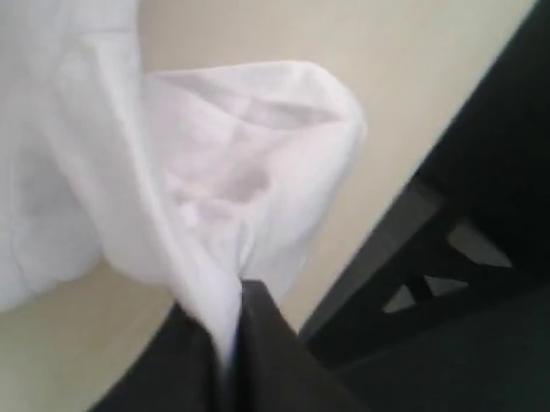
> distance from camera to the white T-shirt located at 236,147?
around 23.6 centimetres
